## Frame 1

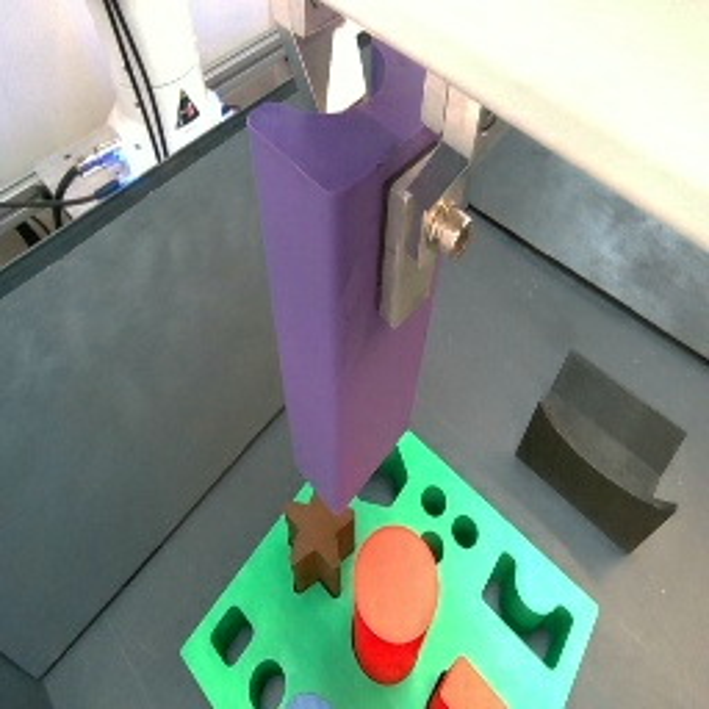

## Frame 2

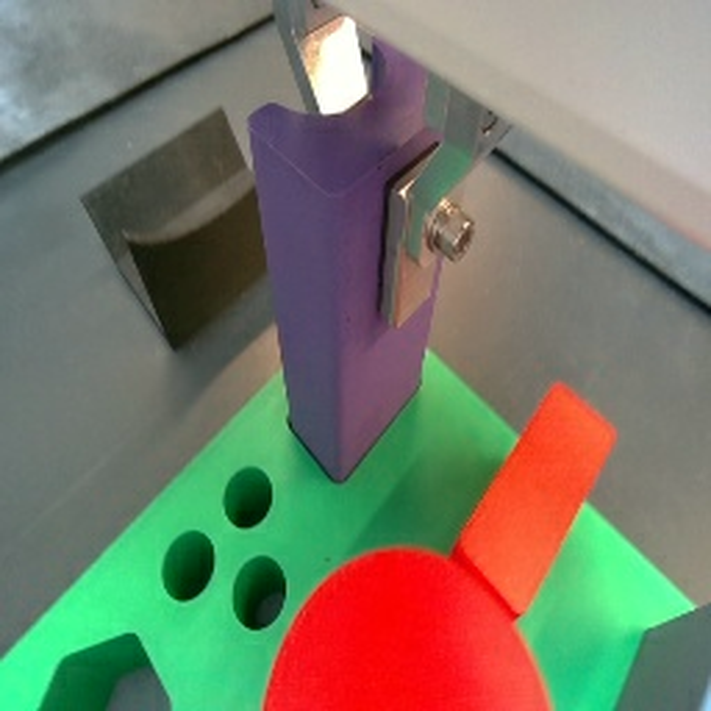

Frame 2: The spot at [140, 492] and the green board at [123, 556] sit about 7.1 centimetres from each other.
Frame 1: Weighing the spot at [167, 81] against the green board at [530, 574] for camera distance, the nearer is the green board at [530, 574].
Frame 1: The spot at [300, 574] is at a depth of 32.0 centimetres.
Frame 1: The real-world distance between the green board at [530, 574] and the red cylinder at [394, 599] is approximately 16.0 centimetres.
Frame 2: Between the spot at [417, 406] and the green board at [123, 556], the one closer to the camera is the green board at [123, 556].
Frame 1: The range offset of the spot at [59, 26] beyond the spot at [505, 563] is 31.4 centimetres.
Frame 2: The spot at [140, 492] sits 24.8 centimetres from the camera.
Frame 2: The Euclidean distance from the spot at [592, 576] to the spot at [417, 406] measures 9.6 centimetres.
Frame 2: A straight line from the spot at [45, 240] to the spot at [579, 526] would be 38.9 centimetres long.
